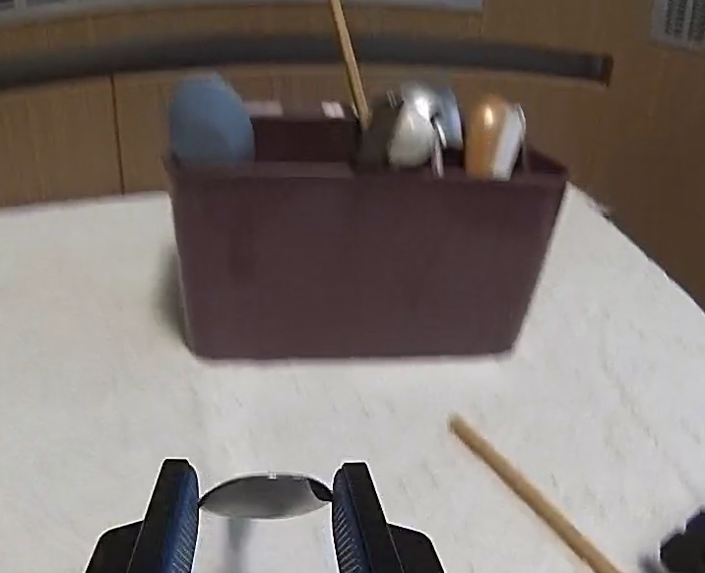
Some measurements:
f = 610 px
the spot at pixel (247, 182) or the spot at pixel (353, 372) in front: spot at pixel (247, 182)
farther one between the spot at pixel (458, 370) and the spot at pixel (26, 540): spot at pixel (458, 370)
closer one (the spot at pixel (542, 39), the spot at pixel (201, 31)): spot at pixel (201, 31)
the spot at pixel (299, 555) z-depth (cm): 21.2
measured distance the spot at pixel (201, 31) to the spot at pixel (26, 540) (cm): 35.4
